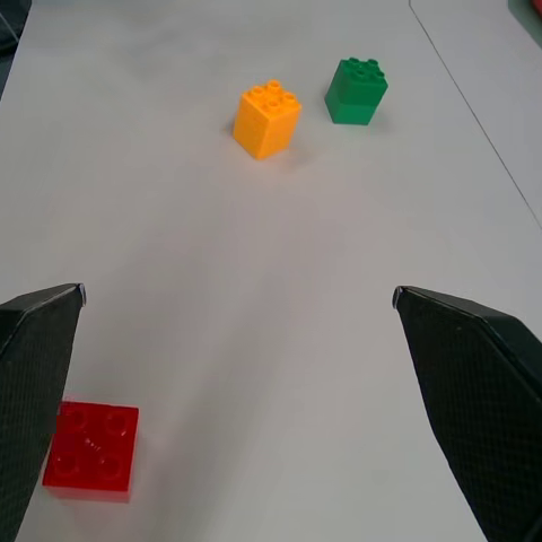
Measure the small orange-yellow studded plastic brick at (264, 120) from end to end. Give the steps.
Physical span ≈ 5.0 cm
Edge pixels: (252, 155), (279, 82)
Span in the image = √((279 - 252)² + (155 - 82)²) = 78 px
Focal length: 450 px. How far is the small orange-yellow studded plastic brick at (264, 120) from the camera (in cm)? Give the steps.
Distance from the camera = focal length · physical span / span in the image = 450 · 5.0 / 78 = 28.8 cm
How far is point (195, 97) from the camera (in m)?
0.345
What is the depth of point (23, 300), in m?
0.081
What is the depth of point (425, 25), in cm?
46.5
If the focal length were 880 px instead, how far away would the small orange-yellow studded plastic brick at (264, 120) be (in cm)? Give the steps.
Distance from the camera = focal length · physical span / span in the image = 880 · 5.0 / 78 = 56.4 cm
